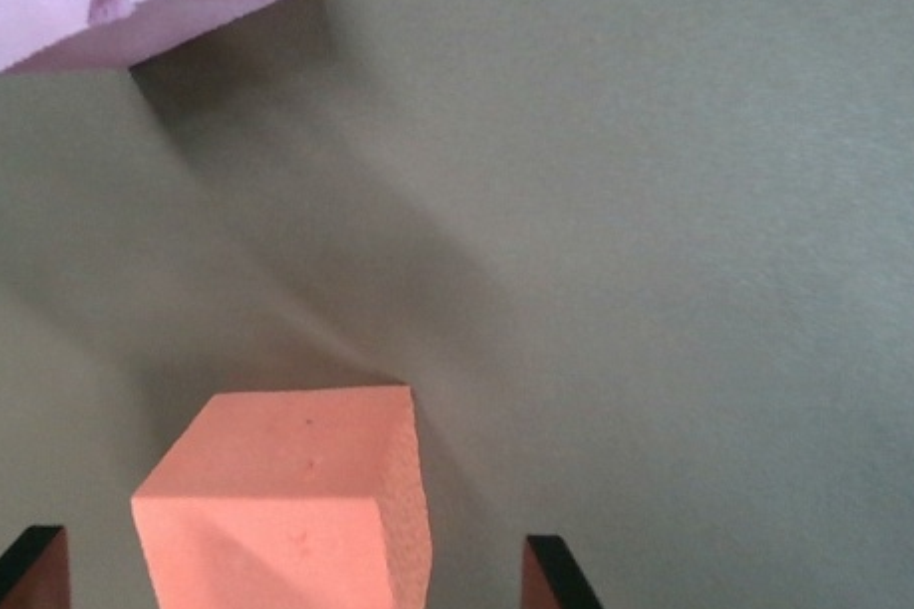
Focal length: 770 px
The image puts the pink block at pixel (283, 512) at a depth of 170 millimeters.
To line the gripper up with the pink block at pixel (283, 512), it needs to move 3 millimeters to the left.
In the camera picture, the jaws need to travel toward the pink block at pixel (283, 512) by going up.
